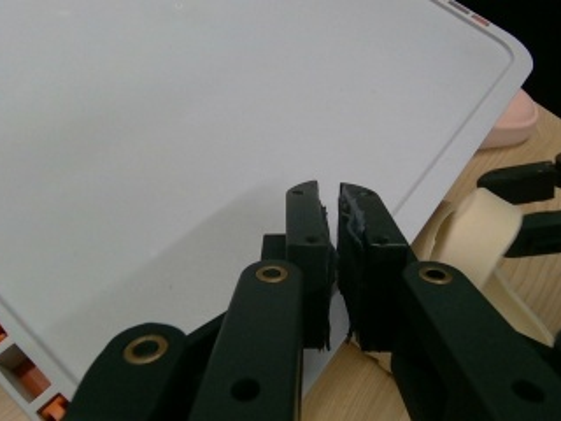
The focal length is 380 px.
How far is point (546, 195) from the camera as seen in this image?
0.688 ft

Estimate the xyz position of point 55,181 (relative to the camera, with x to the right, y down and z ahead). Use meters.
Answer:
(-0.063, -0.008, 0.107)

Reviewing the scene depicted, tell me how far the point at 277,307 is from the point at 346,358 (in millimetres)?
224

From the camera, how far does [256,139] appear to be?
12.8 cm

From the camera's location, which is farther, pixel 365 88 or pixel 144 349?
pixel 365 88

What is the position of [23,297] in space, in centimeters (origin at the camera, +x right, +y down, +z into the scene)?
(-6.0, 2.0, 8.9)

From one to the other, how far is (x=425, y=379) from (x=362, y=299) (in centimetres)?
1.8

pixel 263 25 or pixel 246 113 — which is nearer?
pixel 246 113

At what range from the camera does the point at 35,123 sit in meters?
0.116

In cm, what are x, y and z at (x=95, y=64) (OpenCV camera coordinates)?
(-6.4, -5.1, 13.3)

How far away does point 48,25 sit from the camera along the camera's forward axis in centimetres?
13.8

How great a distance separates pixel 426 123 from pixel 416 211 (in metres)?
0.044

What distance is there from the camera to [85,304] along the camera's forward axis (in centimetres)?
9.1

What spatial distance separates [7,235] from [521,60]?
0.218 m

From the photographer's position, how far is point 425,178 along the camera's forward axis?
12.9 centimetres

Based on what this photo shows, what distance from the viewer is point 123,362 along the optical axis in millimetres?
54

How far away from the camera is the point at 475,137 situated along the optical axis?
5.70 inches

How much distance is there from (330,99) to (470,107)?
0.202ft

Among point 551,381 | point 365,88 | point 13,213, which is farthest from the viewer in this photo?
point 365,88

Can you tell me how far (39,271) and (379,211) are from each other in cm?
8.2

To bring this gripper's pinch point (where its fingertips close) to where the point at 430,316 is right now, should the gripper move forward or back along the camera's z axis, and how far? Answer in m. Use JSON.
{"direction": "back", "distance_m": 0.054}

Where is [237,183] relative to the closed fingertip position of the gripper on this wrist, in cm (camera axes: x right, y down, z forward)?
(-2.7, -1.5, 0.6)

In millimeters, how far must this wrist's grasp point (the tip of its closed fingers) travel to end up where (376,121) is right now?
54

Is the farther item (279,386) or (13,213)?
(13,213)

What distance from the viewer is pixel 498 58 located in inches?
7.05

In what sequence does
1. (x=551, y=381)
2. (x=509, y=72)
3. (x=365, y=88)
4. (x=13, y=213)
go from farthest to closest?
(x=509, y=72), (x=365, y=88), (x=13, y=213), (x=551, y=381)

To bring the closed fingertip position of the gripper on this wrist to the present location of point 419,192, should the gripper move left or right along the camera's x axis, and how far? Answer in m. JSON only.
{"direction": "right", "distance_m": 0.033}
